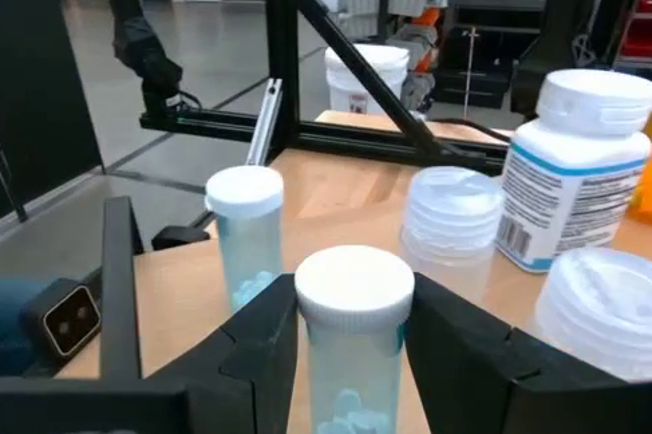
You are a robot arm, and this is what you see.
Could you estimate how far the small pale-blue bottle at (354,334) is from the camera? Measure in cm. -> around 8.6 cm
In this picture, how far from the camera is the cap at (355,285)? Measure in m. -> around 0.089 m
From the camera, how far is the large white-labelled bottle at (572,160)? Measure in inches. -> around 6.5 in
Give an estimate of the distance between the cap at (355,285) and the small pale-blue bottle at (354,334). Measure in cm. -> around 1.0 cm
